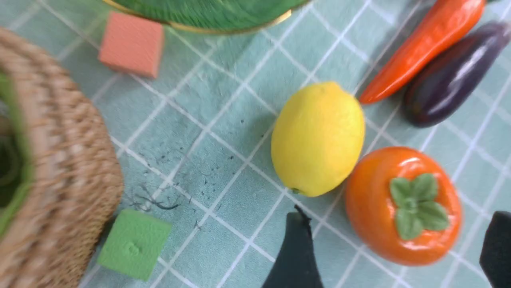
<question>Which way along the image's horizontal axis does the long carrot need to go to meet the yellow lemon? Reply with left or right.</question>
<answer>left</answer>
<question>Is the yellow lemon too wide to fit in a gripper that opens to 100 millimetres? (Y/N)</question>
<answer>N</answer>
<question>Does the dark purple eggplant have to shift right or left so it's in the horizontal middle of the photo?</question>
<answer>left</answer>
